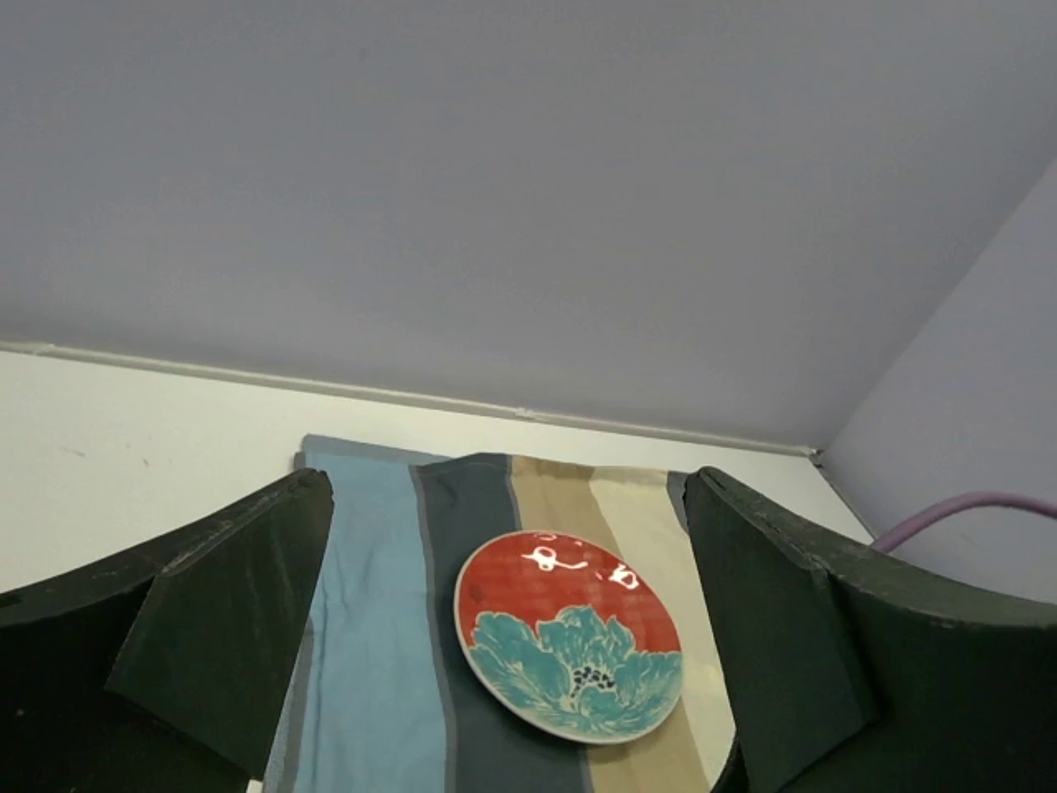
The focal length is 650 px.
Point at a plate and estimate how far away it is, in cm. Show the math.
Location: (564, 628)
Opposite edges: (479, 548), (656, 725)
Size in the image = √((656 - 479)² + (725 - 548)²) = 250 px
Real size ≈ 21.3 cm
Depth = focal length × real size / size in the image = 650 × 21.3 / 250 = 55.4 cm
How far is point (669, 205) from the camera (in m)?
0.733
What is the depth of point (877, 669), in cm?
6.9
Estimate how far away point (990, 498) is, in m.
0.836
